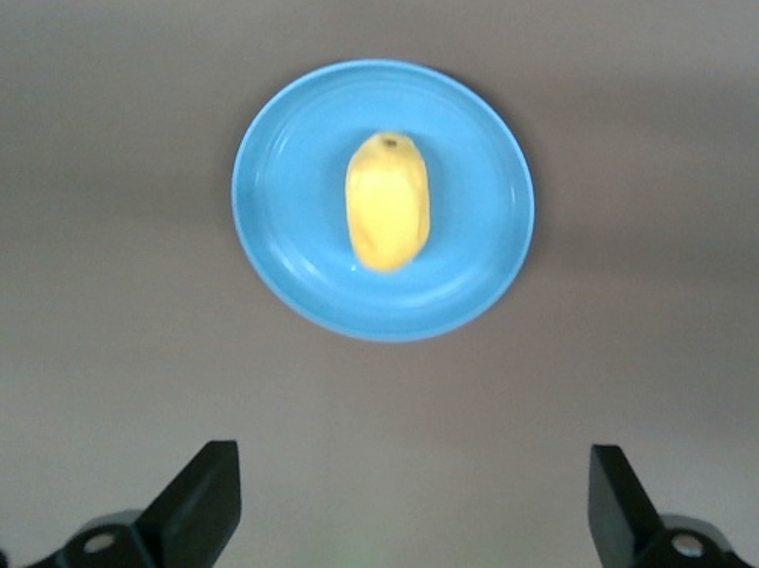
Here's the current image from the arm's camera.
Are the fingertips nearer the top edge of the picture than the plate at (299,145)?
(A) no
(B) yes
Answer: (A) no
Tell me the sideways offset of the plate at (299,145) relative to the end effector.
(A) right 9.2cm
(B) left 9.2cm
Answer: (B) left 9.2cm
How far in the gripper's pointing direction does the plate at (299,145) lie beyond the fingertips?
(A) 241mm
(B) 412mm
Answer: (A) 241mm
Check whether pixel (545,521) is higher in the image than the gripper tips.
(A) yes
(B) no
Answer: (B) no
